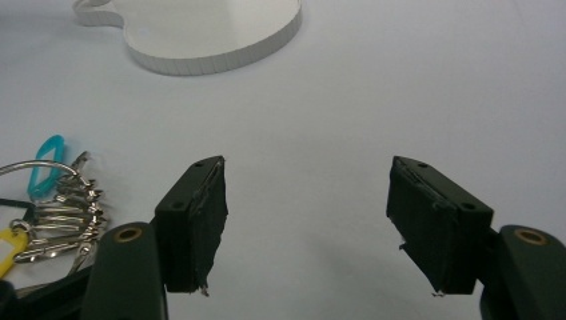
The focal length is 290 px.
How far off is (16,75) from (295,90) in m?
0.257

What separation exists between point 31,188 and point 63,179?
0.024 metres

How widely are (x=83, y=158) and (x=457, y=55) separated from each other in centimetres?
27.4

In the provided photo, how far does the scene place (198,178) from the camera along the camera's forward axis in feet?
0.275

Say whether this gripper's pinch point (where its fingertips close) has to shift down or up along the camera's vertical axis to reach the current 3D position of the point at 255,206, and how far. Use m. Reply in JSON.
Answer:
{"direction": "down", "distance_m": 0.018}

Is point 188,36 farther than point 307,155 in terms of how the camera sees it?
Yes

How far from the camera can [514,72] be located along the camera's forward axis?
20.4 centimetres

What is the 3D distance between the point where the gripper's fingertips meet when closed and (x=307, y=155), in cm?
6.3

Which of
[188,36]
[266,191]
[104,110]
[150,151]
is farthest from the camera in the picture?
[188,36]

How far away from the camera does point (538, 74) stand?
20.1 cm

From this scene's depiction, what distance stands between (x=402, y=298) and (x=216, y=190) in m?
0.093

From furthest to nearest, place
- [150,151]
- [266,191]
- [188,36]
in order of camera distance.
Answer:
[188,36] > [150,151] > [266,191]

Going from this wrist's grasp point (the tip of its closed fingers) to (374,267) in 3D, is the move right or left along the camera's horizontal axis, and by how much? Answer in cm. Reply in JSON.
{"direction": "right", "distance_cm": 3.3}

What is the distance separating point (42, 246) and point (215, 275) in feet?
0.300

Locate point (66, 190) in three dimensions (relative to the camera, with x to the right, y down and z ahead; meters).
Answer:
(-0.122, 0.017, 0.162)

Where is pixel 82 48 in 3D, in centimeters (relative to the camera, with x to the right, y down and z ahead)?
(-19.6, -10.9, 28.2)

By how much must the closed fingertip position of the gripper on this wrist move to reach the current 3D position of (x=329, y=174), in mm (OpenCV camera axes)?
(18, 2, 52)

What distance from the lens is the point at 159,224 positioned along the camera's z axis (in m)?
0.068

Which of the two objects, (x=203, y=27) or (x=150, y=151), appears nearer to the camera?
(x=150, y=151)

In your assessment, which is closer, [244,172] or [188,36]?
[244,172]

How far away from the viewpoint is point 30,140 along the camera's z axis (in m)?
0.205

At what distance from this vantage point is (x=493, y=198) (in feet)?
0.482

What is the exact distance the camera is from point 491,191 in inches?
5.89

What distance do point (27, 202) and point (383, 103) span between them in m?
0.224

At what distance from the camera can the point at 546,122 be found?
0.572 ft

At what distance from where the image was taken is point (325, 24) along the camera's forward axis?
0.266 m

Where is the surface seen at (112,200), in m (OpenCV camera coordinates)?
(-0.098, 0.024, 0.167)
